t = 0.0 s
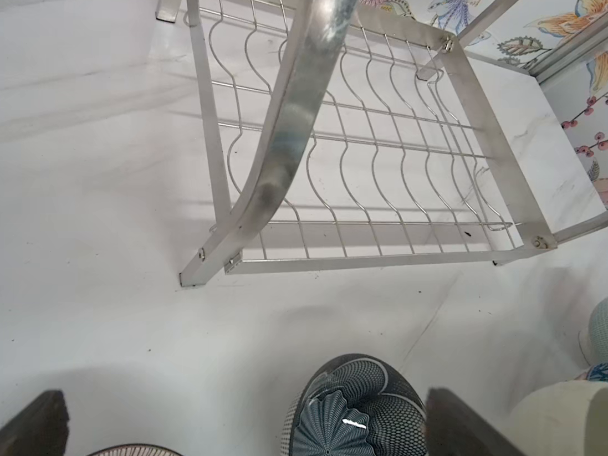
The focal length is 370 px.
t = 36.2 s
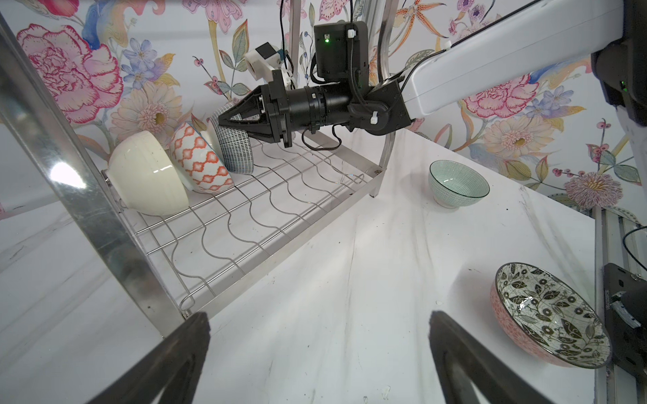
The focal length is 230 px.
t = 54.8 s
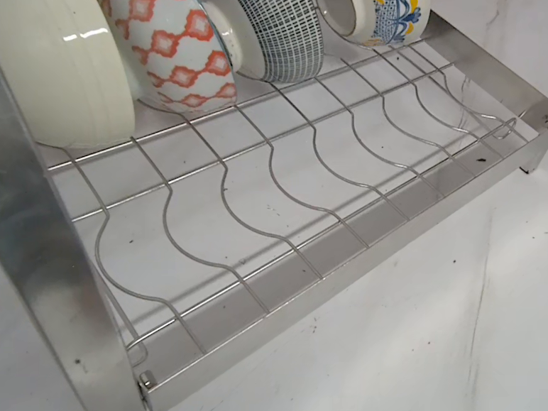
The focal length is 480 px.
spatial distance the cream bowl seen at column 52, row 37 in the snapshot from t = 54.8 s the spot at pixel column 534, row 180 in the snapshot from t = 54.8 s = 0.38 m
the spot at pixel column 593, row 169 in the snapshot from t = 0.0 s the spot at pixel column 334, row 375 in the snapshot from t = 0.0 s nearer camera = the spot at pixel column 334, row 375 in the snapshot from t = 0.0 s
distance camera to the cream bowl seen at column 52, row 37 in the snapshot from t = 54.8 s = 0.27 m
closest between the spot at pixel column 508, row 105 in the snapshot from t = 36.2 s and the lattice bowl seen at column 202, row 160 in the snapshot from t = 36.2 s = the lattice bowl seen at column 202, row 160 in the snapshot from t = 36.2 s
